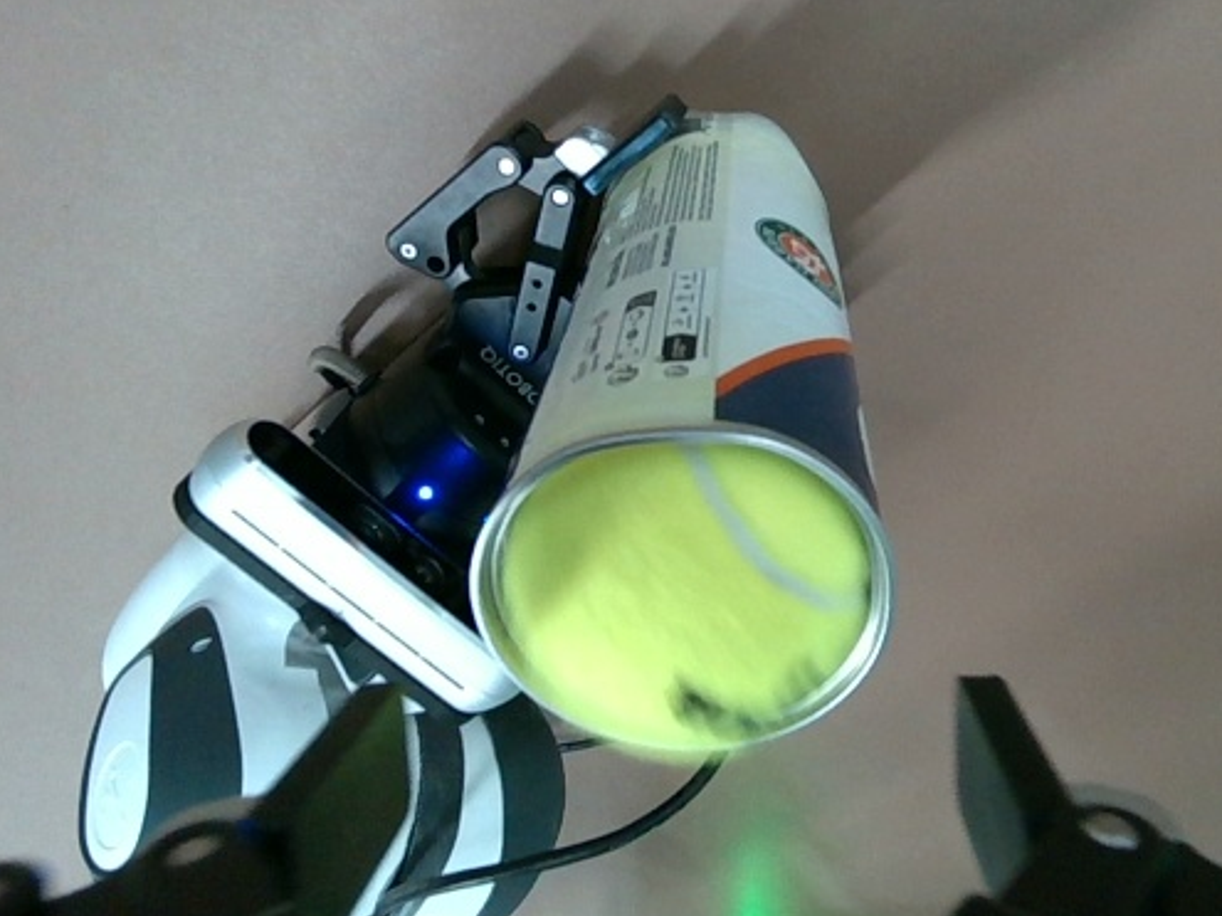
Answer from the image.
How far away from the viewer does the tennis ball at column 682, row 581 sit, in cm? 16.6 centimeters.
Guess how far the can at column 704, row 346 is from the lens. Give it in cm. 17.0 centimeters.
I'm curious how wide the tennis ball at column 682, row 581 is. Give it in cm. 6.6 centimeters.
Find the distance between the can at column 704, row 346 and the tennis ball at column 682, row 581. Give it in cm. 4.1 centimeters.
